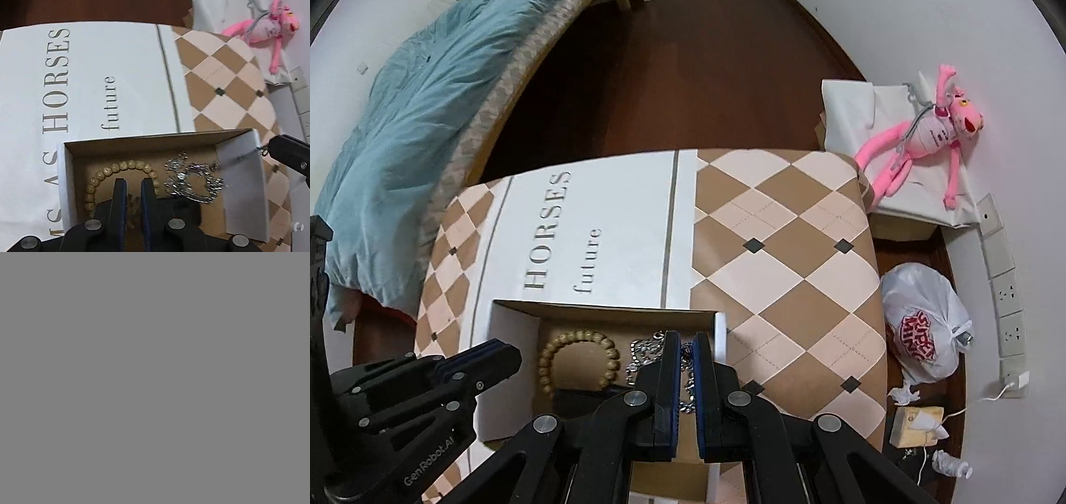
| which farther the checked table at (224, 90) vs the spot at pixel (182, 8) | The spot at pixel (182, 8). |
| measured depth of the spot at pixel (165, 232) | 77 millimetres. |
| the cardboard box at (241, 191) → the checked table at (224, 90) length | 146 millimetres. |
